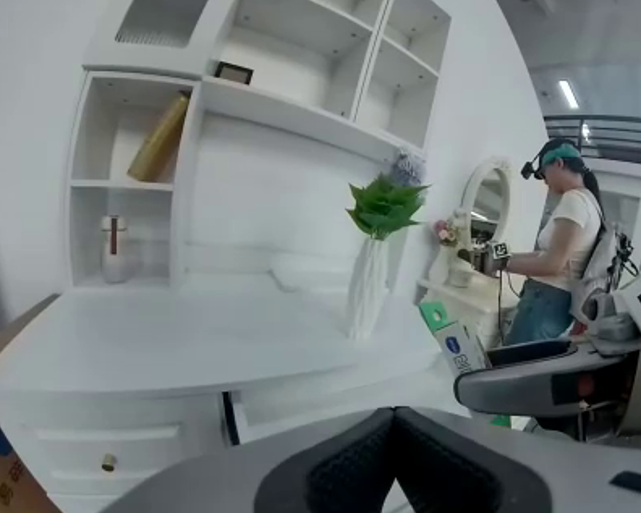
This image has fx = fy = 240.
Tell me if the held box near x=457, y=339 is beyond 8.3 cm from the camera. yes
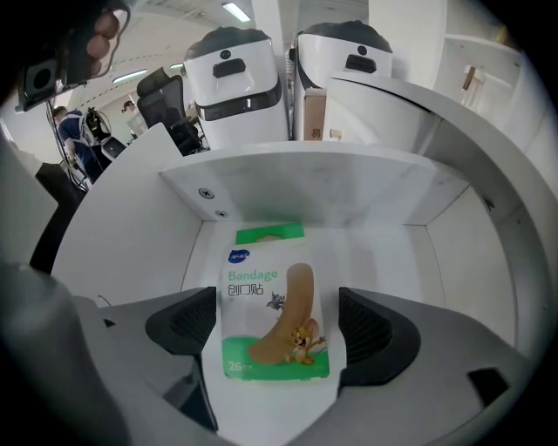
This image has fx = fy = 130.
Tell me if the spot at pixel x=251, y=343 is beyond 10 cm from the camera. no
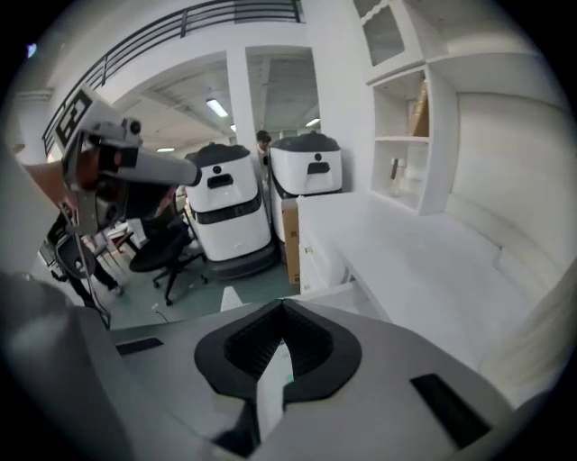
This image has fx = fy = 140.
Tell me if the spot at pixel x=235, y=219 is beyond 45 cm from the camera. yes
